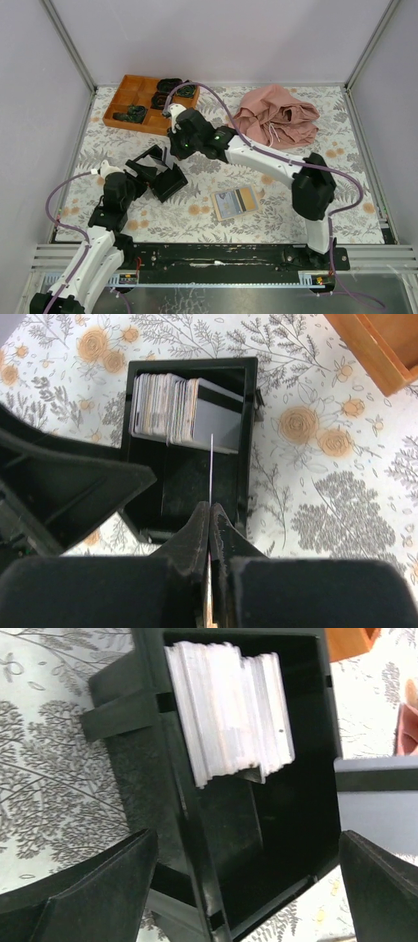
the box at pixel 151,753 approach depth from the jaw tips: 0.022m
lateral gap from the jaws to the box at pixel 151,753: left by 0.040m
